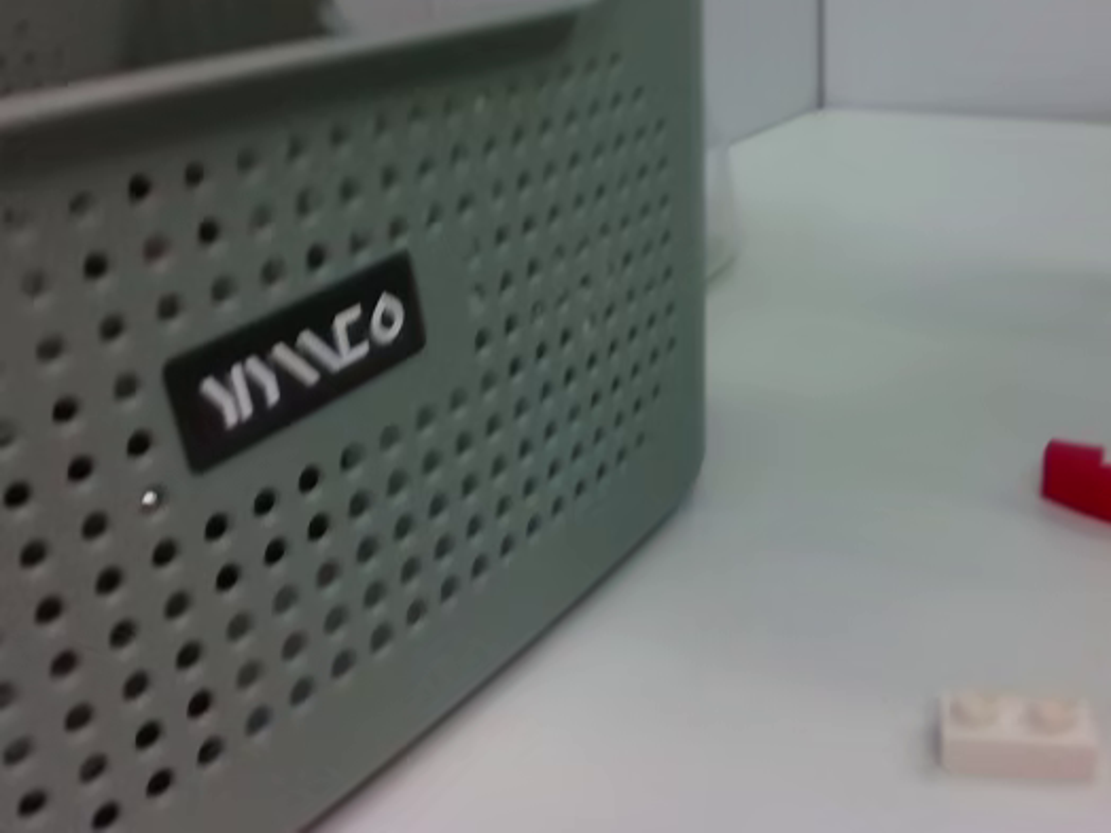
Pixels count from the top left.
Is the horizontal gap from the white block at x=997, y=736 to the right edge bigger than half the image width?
No.

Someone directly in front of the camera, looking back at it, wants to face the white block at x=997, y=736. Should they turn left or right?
Left.

